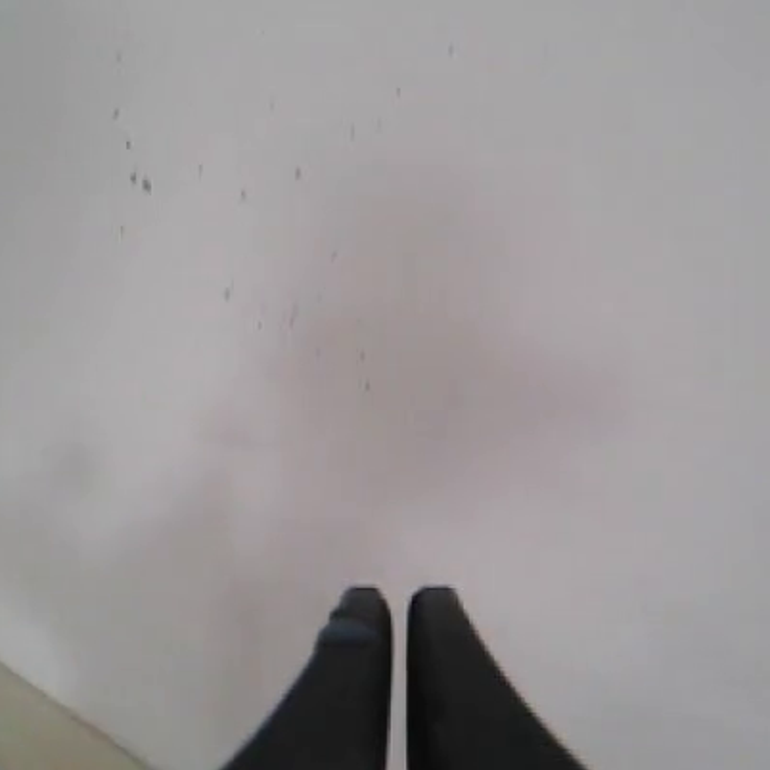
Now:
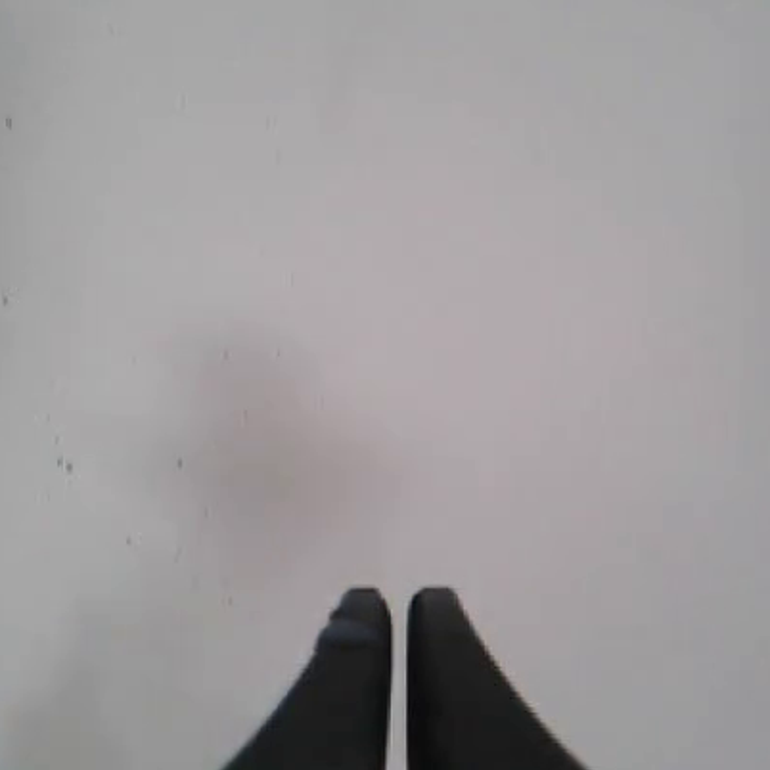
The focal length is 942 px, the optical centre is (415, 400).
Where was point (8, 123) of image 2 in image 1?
out of view
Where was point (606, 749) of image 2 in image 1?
out of view
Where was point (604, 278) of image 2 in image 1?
out of view
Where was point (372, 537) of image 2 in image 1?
[598, 288]
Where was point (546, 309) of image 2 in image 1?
out of view
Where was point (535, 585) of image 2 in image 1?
out of view
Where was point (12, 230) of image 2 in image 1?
out of view
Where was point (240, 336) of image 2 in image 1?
out of view
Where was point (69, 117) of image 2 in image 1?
out of view
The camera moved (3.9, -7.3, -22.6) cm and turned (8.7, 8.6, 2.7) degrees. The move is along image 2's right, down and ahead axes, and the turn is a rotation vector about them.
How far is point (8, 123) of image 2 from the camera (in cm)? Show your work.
Match in image 1: out of view, so can't triangulate
Depth by eye ≈ 58.6 cm
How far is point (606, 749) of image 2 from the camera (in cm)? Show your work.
Match in image 1: out of view, so can't triangulate
Depth by eye ≈ 54.4 cm
